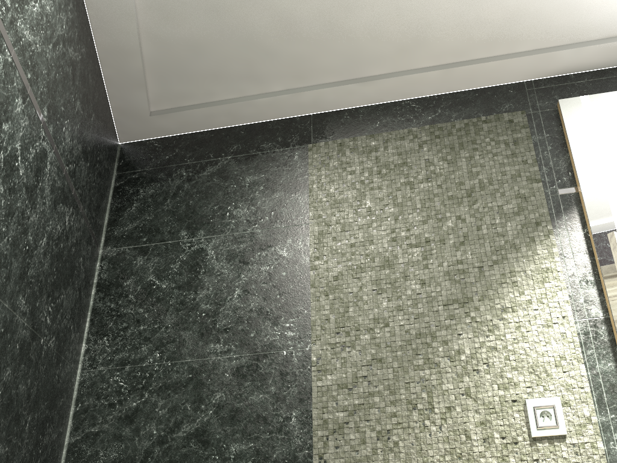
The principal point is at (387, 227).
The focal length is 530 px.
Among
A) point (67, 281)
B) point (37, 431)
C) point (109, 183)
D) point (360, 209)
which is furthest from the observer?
point (109, 183)

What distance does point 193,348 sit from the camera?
7.31 ft

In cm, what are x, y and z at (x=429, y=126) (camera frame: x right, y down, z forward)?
(20, -48, 249)

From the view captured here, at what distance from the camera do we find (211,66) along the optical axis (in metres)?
2.34

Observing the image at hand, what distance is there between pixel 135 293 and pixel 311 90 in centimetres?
123

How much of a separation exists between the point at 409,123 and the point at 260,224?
0.85m

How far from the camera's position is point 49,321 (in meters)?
1.83

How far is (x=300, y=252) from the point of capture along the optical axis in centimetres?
233

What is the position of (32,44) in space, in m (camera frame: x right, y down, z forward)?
(-1.00, -0.52, 1.49)

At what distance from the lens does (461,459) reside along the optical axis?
1889mm

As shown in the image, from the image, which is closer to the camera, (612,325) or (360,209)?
(612,325)

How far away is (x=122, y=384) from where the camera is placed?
7.25ft

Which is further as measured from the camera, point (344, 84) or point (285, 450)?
point (344, 84)

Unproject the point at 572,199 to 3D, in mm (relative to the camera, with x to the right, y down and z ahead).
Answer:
(782, -117, 2229)

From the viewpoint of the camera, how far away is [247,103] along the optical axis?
2538 millimetres

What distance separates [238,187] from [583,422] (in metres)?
1.79

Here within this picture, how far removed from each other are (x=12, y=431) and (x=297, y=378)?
36.5 inches

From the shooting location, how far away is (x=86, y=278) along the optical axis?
2.29 metres

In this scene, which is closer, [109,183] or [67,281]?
[67,281]

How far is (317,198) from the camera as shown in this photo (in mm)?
2430

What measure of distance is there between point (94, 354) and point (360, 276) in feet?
3.96

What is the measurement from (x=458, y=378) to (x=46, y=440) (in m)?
1.51

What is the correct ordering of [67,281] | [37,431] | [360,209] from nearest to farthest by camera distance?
1. [37,431]
2. [67,281]
3. [360,209]
